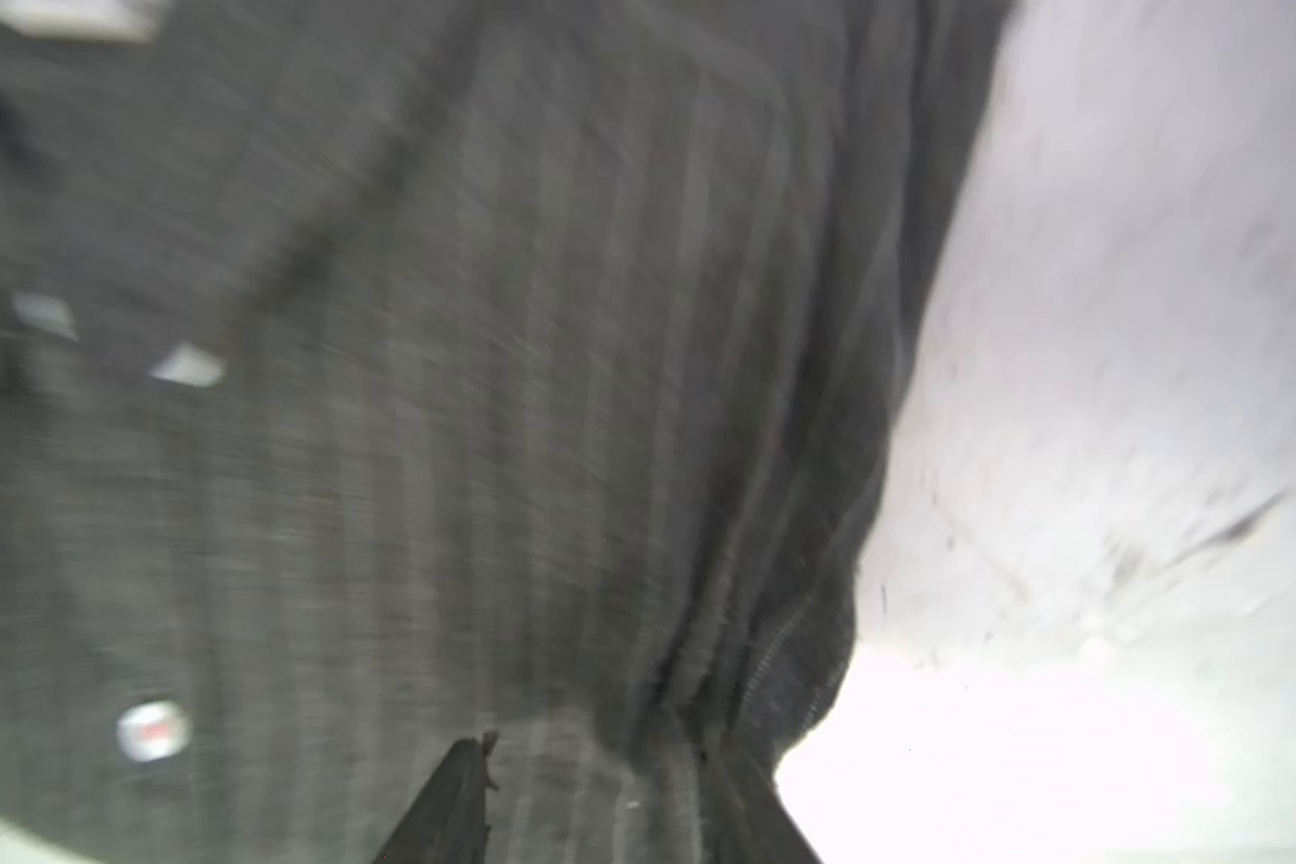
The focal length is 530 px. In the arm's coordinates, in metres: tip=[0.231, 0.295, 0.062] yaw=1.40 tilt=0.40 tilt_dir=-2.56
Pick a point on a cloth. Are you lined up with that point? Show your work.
Cloth: at (542, 251)
Going straight down, the gripper lands at: (625, 658)
Error right in the picture ≈ -0.013 m
Error up in the picture ≈ 0.085 m
Picture right, in the arm's axes = (cos(yaw), sin(yaw)) = (cos(1.40), sin(1.40)) = (0.170, 0.985)
Picture up, in the arm's axes = (-sin(yaw), cos(yaw)) = (-0.985, 0.170)
Move = error right × picture right + error up × picture up = -0.013 × (0.170, 0.985) + 0.085 × (-0.985, 0.170) = (-0.086, 0.002) m
Goal = tip + move = (0.231, 0.295) + (-0.086, 0.002) = (0.145, 0.297) m
Length of the move = √((-0.086)² + 0.002²) = 0.086 m
Lined up (within 0.02 m)? 0.086 ≥ 0.02, so no
